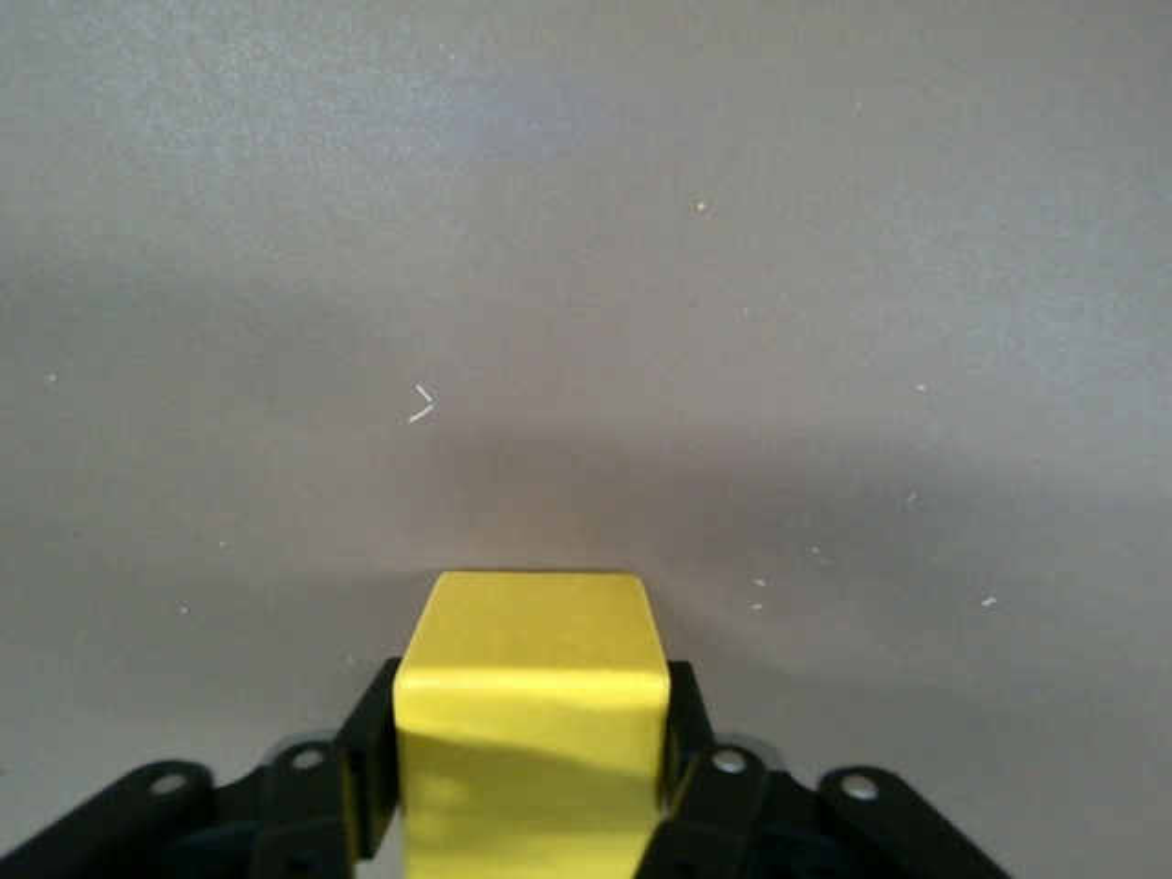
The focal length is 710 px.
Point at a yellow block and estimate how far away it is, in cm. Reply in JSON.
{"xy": [531, 682], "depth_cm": 12.7}
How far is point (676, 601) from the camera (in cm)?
17.2
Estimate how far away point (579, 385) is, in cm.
16.1
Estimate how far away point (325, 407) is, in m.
0.160
